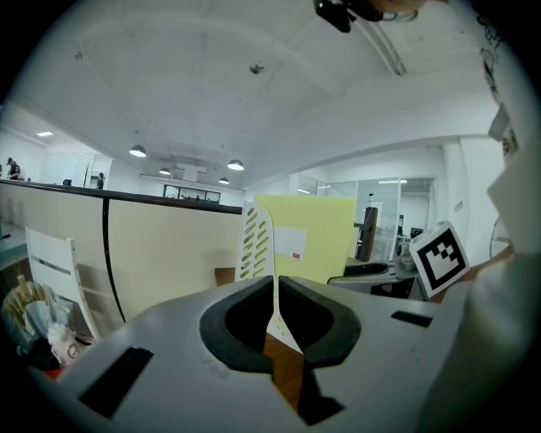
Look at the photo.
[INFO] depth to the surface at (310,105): 2.33 meters
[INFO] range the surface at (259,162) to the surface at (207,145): 2.03 meters
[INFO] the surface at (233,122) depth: 3.05 meters
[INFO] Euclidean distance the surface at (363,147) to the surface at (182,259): 2.75 meters
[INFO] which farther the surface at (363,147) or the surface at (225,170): the surface at (225,170)
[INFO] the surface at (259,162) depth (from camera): 4.59 meters
